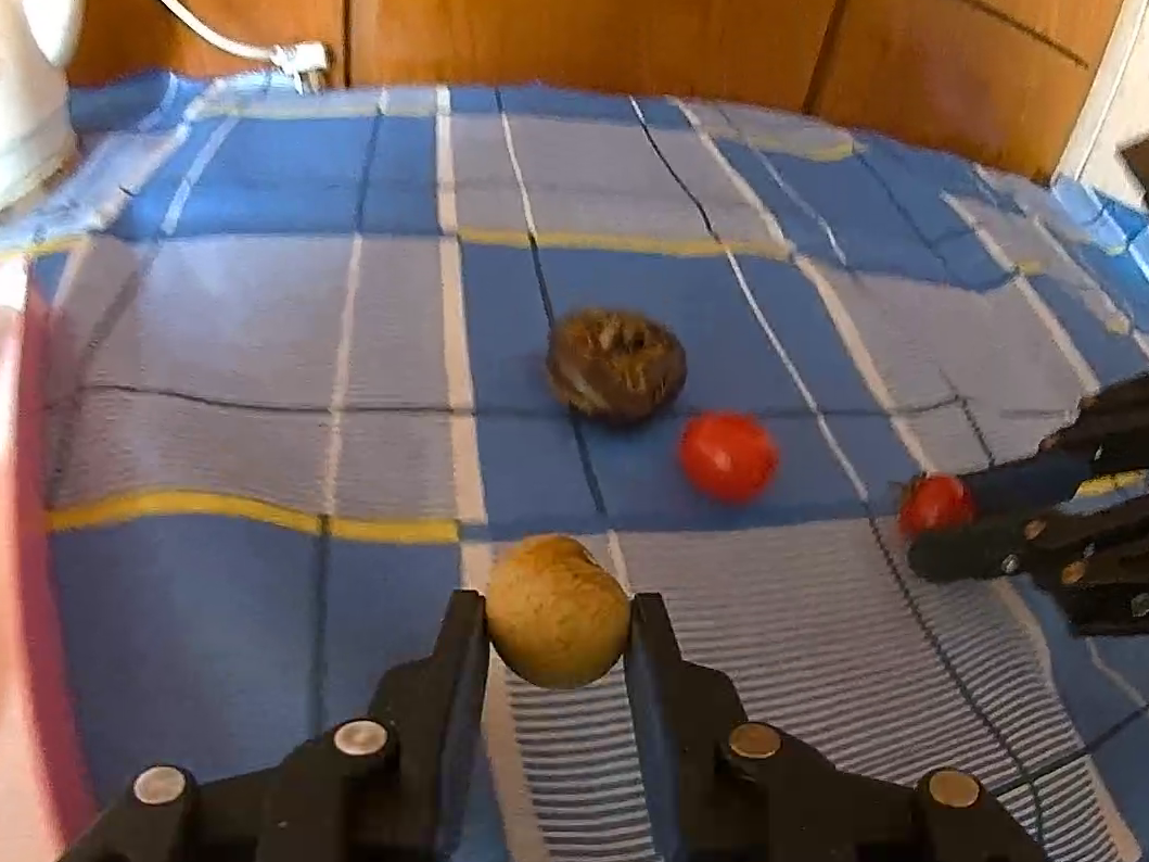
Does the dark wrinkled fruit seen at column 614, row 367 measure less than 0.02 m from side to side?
No
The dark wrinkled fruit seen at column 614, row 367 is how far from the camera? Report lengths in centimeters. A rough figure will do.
21 cm
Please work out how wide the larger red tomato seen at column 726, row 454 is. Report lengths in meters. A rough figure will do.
0.03 m
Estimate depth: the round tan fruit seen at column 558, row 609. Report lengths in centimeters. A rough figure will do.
11 cm
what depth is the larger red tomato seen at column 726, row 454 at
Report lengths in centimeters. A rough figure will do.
19 cm
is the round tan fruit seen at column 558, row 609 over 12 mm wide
Yes
